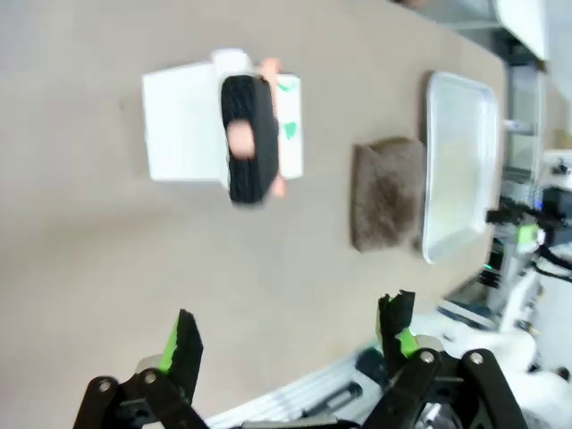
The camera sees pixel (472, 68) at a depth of 0.58 metres.
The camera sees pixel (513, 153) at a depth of 2.85 metres.
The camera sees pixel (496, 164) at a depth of 0.73 metres.
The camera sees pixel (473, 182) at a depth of 0.68 metres.
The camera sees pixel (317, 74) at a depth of 0.37 metres.
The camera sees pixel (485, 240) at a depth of 0.82 metres.
